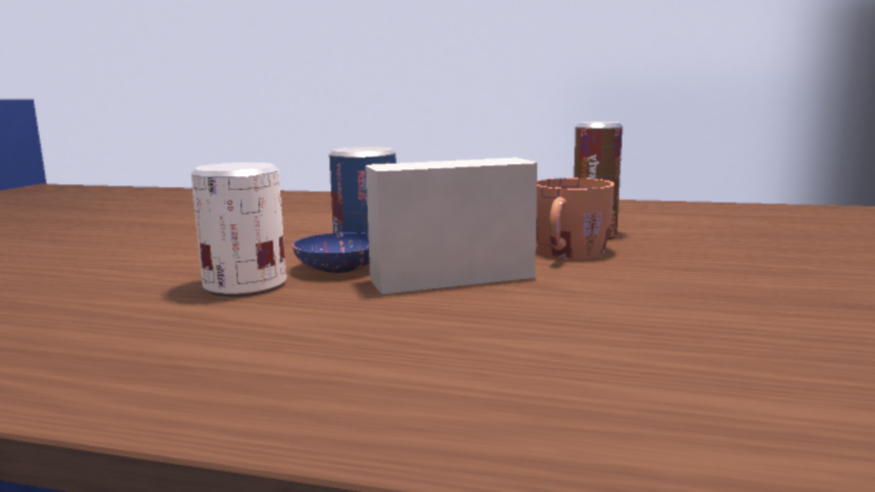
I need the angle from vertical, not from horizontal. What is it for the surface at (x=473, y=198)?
0 degrees
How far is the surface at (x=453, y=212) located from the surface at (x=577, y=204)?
15.0 centimetres
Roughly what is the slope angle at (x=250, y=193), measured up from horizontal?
90 degrees
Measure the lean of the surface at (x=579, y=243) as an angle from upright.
10 degrees
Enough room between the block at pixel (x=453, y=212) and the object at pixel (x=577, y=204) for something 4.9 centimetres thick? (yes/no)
no
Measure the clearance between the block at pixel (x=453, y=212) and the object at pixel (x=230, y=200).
7.8 centimetres
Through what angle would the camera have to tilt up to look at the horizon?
14 degrees
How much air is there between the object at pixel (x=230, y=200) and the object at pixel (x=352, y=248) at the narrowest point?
1.5 centimetres
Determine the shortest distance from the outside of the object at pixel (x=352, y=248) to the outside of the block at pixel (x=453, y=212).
0.9 centimetres
